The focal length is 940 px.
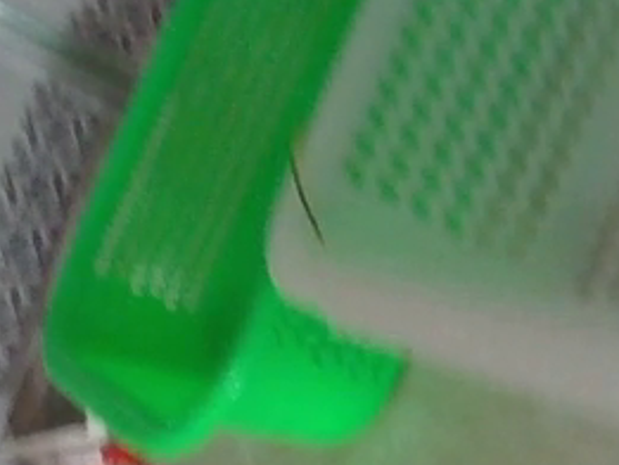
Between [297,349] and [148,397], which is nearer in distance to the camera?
[297,349]

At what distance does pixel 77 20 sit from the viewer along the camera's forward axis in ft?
2.777

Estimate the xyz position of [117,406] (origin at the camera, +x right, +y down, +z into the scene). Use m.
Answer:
(-0.088, 0.080, 0.420)

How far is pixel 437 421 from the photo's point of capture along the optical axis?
39.2 cm

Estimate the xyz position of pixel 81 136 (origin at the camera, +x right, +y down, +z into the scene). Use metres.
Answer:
(-0.218, -0.092, 0.891)

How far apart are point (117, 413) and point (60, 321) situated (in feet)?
0.479

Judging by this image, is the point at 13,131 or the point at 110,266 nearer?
the point at 110,266

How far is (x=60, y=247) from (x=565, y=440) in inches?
24.00

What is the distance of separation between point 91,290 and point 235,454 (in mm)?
139

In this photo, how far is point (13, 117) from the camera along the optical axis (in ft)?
2.791

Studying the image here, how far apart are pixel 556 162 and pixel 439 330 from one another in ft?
0.474

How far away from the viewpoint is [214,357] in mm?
561

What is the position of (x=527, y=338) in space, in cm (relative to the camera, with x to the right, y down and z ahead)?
(4.9, 2.5, 22.5)

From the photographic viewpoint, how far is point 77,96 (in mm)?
892

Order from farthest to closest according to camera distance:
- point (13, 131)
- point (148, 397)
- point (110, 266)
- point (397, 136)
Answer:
point (13, 131) > point (110, 266) > point (148, 397) > point (397, 136)

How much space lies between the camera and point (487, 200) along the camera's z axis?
1.202 feet

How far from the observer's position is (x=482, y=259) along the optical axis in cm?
36.5

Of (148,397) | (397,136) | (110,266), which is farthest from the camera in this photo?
(110,266)

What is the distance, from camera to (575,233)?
36.9cm

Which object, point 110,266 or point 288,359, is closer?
point 288,359

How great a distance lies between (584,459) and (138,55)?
64.9cm

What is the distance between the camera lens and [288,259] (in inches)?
13.02

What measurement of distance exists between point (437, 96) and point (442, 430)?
0.132 meters
